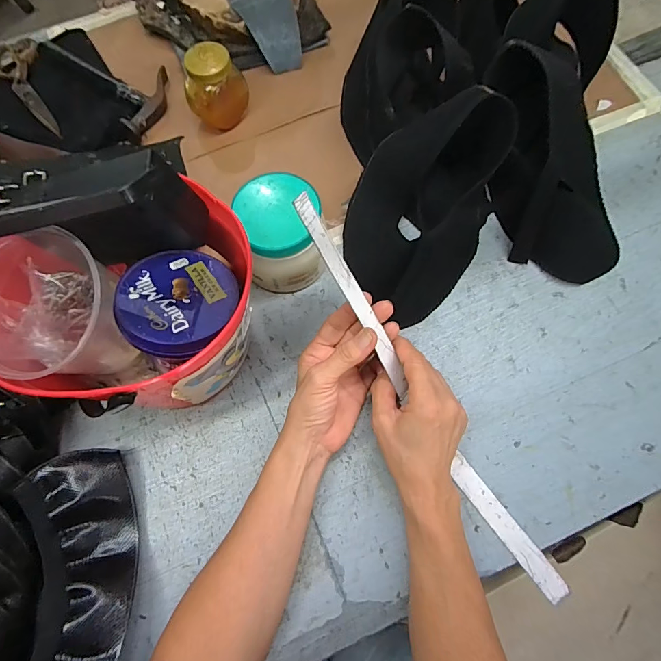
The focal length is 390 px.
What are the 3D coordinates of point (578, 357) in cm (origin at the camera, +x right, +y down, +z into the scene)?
(27.3, 3.2, 43.4)

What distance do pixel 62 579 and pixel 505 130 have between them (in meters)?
0.60

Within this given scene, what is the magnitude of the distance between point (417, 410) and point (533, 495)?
16.7cm

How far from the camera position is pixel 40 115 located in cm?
53.4

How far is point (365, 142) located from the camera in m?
0.53

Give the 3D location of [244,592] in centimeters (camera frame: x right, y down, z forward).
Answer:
(-7.1, 21.6, 30.4)

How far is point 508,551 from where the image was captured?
0.36m

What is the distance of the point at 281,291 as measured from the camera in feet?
1.48

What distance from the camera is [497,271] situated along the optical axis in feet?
1.55

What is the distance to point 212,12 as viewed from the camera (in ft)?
1.80

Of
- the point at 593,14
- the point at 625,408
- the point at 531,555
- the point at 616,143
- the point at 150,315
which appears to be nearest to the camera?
the point at 150,315

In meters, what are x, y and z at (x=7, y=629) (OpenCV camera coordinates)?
(-0.254, 0.235, 0.283)

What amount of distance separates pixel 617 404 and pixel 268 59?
2.047 feet

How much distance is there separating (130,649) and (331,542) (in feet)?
0.67

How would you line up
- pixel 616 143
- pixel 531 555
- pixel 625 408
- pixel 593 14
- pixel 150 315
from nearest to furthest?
1. pixel 150 315
2. pixel 531 555
3. pixel 625 408
4. pixel 593 14
5. pixel 616 143

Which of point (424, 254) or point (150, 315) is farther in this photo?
point (424, 254)

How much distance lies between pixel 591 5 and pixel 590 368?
42.0 centimetres

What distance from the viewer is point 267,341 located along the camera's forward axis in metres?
0.44

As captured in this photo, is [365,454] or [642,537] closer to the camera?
[365,454]

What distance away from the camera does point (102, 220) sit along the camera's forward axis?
291 millimetres

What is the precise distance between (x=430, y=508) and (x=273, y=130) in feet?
1.67

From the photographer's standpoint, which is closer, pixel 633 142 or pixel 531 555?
pixel 531 555

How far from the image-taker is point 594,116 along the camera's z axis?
1.802 ft
